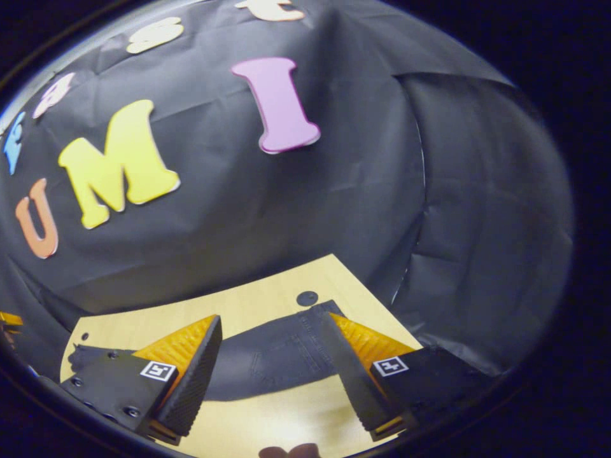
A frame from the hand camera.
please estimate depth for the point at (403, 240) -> 73.1 cm.
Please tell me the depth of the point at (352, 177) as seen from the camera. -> 59.6 cm.
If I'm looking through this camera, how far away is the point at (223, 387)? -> 25.3 cm.
